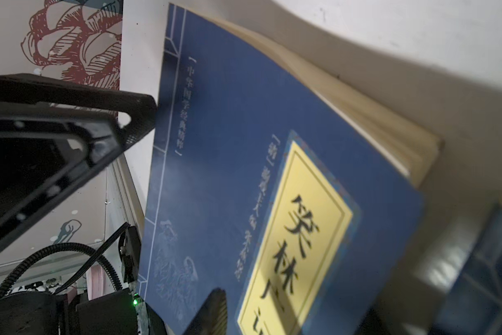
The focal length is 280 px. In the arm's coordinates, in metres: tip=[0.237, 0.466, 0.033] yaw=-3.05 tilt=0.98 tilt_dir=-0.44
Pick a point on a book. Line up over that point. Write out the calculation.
Book: at (285, 203)
Spot straight below the gripper: (282, 302)
Offset right in the picture ≈ 0.006 m
Offset up in the picture ≈ 0.033 m
Picture right, in the arm's axes = (cos(yaw), sin(yaw)) = (cos(-3.05), sin(-3.05)) = (-0.996, -0.091)
Picture up, in the arm's axes = (-sin(yaw), cos(yaw)) = (0.091, -0.996)
Move = offset right · picture right + offset up · picture up = 0.006 · (-0.996, -0.091) + 0.033 · (0.091, -0.996) = (-0.003, -0.033) m
Goal = tip + move = (0.237, 0.466) + (-0.003, -0.033) = (0.234, 0.433) m
Length of the move = √((-0.003)² + (-0.033)²) = 0.033 m
Lined up before moving (within 0.02 m)? 0.033 ≥ 0.02, so no
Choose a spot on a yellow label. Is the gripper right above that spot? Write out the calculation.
Yellow label: at (310, 218)
Spot straight below the gripper: (282, 302)
Offset right in the picture ≈ 0.017 m
Offset up in the picture ≈ 0.031 m
Picture right, in the arm's axes = (cos(yaw), sin(yaw)) = (cos(-3.05), sin(-3.05)) = (-0.996, -0.091)
Picture up, in the arm's axes = (-sin(yaw), cos(yaw)) = (0.091, -0.996)
Move = offset right · picture right + offset up · picture up = 0.017 · (-0.996, -0.091) + 0.031 · (0.091, -0.996) = (-0.014, -0.032) m
Goal = tip + move = (0.237, 0.466) + (-0.014, -0.032) = (0.223, 0.434) m
Length of the move = √((-0.014)² + (-0.032)²) = 0.035 m
Lined up (within 0.02 m)? 0.035 ≥ 0.02, so no
